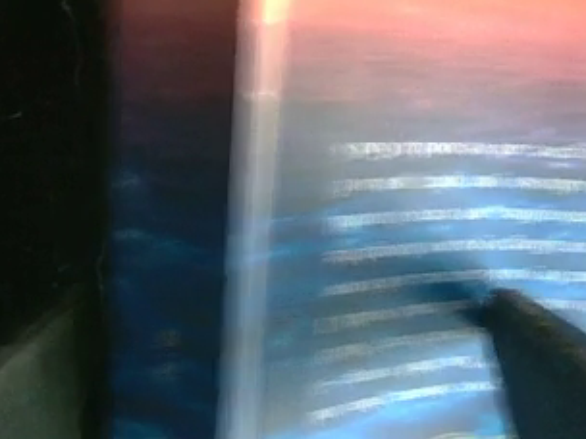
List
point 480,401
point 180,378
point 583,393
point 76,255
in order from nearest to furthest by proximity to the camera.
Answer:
1. point 583,393
2. point 180,378
3. point 480,401
4. point 76,255

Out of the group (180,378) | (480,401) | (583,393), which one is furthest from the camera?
(480,401)

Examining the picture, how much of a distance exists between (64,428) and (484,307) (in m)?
0.081

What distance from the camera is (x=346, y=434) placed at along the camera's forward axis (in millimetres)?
144

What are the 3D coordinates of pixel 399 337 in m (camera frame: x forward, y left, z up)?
(0.142, -0.020, -0.022)

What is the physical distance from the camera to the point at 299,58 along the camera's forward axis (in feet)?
0.382

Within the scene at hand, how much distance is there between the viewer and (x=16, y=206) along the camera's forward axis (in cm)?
15.8

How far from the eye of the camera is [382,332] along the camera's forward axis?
140 mm

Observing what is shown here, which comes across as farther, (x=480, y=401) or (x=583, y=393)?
(x=480, y=401)

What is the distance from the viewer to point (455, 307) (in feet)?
0.475

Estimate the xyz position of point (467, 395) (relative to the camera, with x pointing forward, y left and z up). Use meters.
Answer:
(0.153, -0.036, -0.036)

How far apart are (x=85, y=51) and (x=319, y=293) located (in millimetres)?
91

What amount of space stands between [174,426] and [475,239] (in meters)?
0.064

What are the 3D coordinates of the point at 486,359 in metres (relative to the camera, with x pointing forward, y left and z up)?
(0.152, -0.039, -0.028)

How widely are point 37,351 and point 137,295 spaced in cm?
1.7

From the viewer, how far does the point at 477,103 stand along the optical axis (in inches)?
5.20

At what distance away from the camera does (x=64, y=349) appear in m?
0.132

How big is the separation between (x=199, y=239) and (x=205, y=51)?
1.16 inches

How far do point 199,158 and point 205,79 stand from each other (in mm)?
12

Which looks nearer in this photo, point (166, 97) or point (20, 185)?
point (166, 97)

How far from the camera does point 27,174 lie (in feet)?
0.527

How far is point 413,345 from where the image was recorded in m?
0.144

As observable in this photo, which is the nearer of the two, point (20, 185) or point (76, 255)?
point (20, 185)
